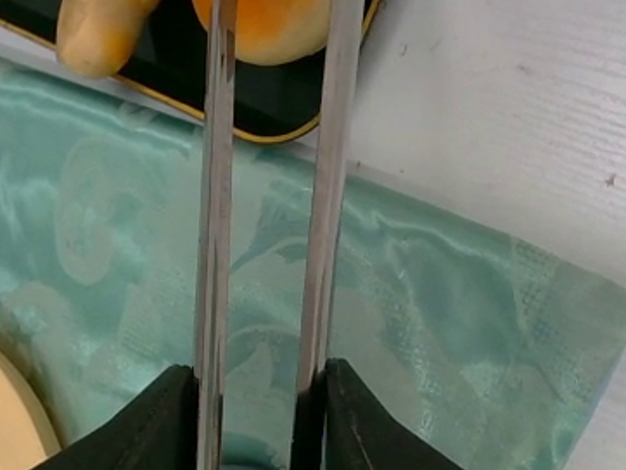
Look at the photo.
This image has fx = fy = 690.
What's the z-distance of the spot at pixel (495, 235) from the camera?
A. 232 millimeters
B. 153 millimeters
A
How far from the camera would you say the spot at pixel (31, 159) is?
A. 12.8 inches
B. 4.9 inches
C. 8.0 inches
A
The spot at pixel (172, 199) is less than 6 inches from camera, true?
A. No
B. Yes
A
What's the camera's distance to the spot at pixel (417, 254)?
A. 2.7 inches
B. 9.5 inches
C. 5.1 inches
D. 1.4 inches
B
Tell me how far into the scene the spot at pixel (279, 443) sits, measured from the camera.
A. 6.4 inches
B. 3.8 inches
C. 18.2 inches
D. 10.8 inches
D
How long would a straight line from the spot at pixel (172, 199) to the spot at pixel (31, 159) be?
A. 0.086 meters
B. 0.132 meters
A
